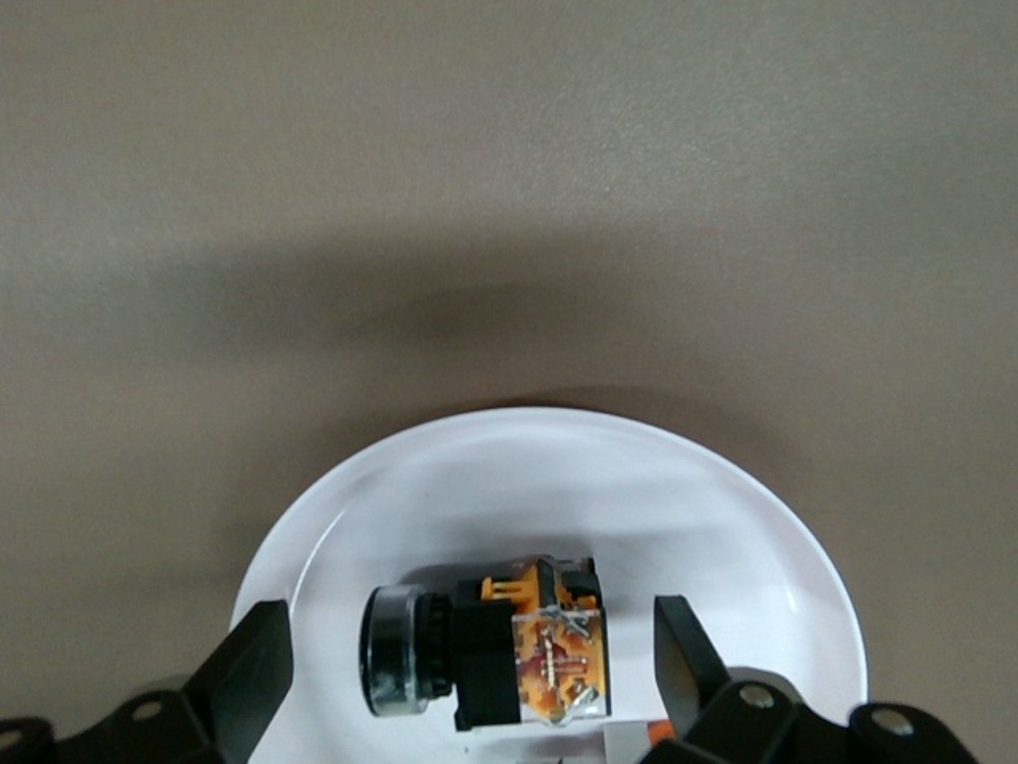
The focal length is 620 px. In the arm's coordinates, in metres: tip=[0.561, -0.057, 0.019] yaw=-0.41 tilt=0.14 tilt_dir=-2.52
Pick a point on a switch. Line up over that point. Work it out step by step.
Switch: pixel (497, 650)
Where the gripper would land: (472, 606)
Gap right in the image ~ 0.007 m
Gap up in the image ~ -0.009 m
Image right, in the arm's axes = (cos(yaw), sin(yaw)) = (cos(-0.41), sin(-0.41)) = (0.917, -0.399)
Image up, in the arm's axes = (-sin(yaw), cos(yaw)) = (0.399, 0.917)
Move = gap right * image right + gap up * image up = 0.007 * (0.917, -0.399) + (-0.009) * (0.399, 0.917) = (0.003, -0.011) m
Goal = tip + move = (0.561, -0.057) + (0.003, -0.011) = (0.564, -0.068) m
Distance to move = sqrt(0.003**2 + (-0.011)**2) = 0.011 m
Lined up before moving (within 0.02 m)? 0.011 < 0.02, so yes
